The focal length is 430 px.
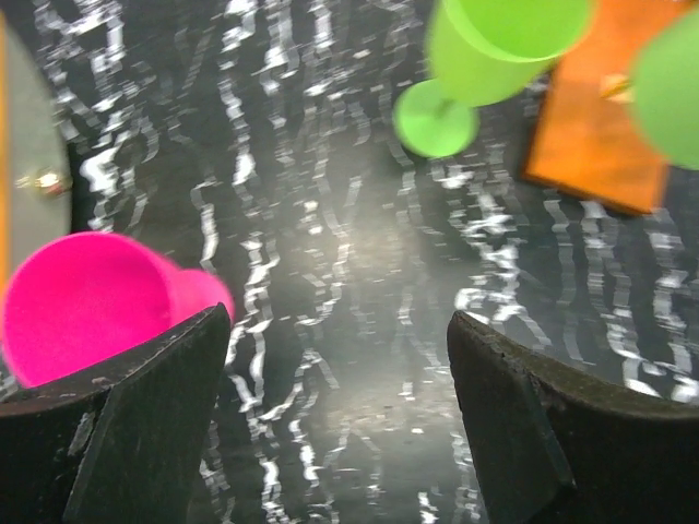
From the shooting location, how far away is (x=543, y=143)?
382mm

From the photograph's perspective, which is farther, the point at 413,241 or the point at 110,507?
the point at 413,241

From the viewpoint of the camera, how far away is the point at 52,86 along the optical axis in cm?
38.0

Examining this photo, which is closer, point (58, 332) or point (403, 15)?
point (58, 332)

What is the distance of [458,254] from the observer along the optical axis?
0.388m

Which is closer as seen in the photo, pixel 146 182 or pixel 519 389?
pixel 519 389

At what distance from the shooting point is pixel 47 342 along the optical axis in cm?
22.0

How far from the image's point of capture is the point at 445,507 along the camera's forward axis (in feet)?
1.202

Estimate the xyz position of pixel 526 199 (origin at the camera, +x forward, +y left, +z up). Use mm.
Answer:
(397, -173, 61)

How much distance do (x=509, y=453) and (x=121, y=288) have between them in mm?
248

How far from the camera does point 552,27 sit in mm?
256

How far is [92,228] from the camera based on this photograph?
37.0cm

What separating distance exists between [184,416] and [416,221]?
0.310 metres

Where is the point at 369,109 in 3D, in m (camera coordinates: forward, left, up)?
(0.396, -0.026, 0.144)

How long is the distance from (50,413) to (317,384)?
0.320 metres

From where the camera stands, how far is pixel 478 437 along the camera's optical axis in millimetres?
114

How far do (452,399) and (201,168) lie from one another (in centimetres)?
30.2
